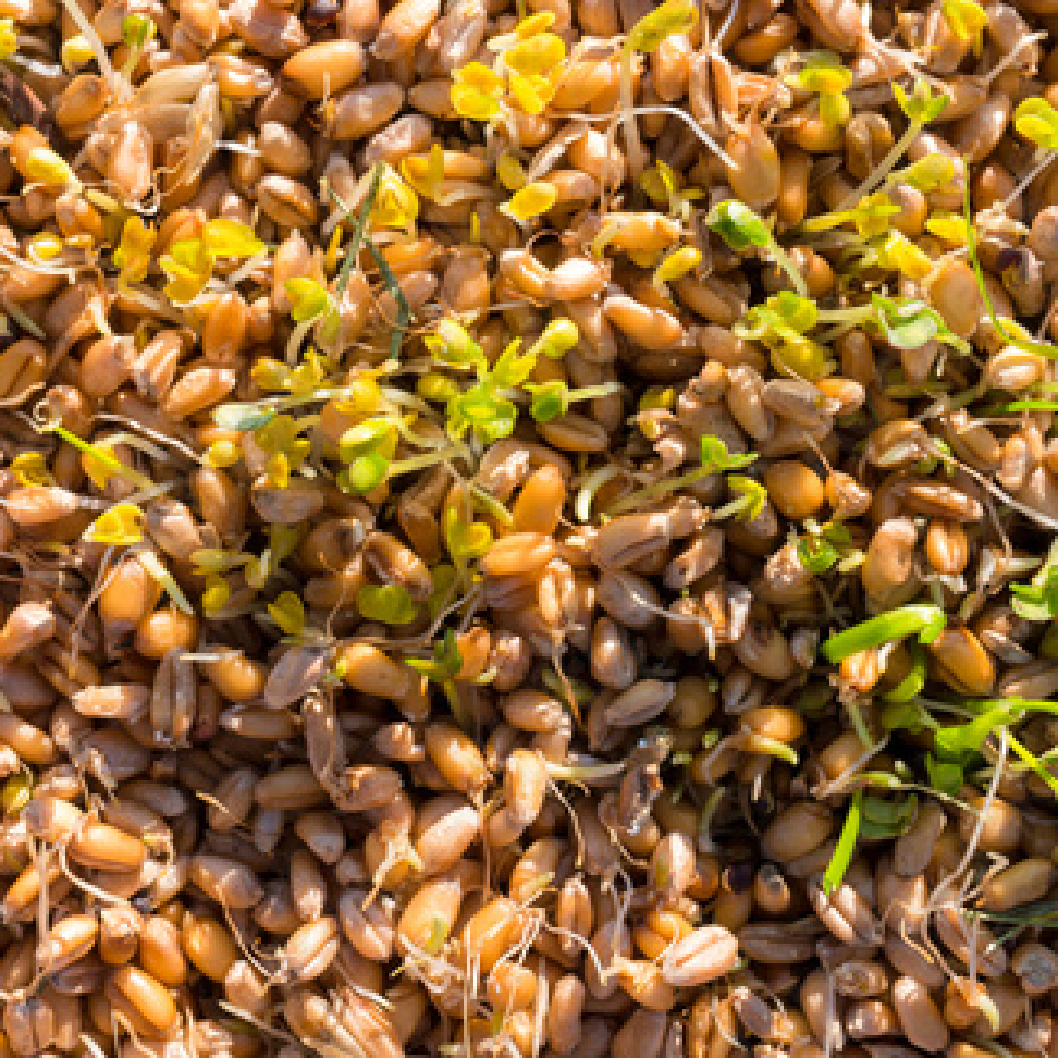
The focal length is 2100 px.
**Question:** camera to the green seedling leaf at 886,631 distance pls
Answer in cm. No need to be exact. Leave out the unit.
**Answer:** 16

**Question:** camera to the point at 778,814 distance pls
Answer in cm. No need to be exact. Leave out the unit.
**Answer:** 17

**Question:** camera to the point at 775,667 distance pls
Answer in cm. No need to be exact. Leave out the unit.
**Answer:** 17

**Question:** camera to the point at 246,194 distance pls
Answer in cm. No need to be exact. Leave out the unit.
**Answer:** 17

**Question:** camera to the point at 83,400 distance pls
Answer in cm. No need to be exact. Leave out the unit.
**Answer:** 17

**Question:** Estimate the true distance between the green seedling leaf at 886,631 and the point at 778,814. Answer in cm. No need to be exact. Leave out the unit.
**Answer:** 2

